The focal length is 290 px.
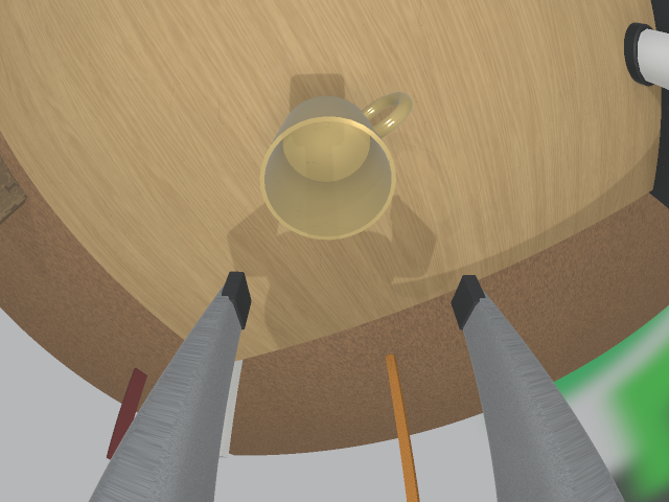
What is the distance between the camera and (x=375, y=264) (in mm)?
361

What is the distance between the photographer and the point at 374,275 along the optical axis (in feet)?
1.224

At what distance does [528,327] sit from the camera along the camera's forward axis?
79.47 inches

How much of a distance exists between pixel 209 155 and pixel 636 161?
60.4 centimetres

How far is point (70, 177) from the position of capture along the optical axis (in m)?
0.255

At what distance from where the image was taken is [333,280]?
37.6 cm

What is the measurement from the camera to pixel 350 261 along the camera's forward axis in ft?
1.172

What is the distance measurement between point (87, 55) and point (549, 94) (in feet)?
1.646

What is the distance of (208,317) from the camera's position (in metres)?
0.085

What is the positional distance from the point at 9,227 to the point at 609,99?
9.815 feet

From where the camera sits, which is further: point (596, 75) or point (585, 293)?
point (585, 293)

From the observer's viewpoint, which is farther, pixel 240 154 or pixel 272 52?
pixel 240 154

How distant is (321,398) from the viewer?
254.6cm

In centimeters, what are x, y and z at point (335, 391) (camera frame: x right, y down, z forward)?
(0.5, 129.7, 244.2)

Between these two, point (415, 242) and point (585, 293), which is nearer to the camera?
point (415, 242)

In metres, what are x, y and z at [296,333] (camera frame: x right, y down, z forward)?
(-0.061, 0.131, 0.445)

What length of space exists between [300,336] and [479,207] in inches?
12.91
